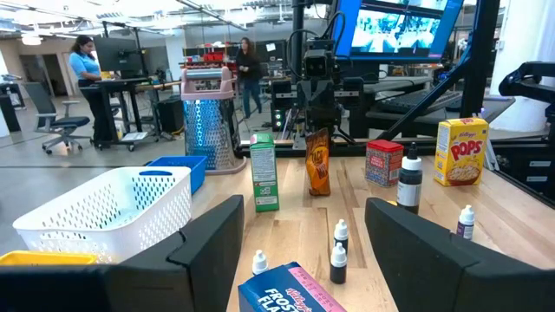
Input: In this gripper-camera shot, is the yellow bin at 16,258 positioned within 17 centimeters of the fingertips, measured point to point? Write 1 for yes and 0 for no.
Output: 0
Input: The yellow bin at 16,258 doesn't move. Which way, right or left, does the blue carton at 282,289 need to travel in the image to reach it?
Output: left
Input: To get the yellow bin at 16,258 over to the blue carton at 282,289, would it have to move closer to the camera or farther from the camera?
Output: closer
